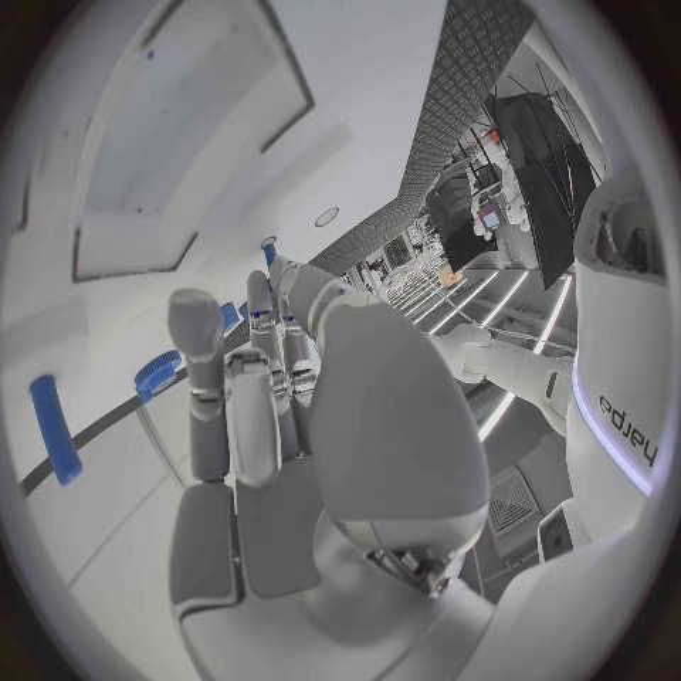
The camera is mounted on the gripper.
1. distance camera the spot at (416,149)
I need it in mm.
Close to 127 millimetres.
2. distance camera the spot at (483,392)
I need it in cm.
About 298.3 centimetres.
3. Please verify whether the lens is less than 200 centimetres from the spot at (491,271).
no
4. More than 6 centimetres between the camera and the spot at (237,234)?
yes
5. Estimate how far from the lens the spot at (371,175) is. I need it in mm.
I'd say 126 millimetres.
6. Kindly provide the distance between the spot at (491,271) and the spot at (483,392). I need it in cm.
Around 205.2 centimetres, point to point.
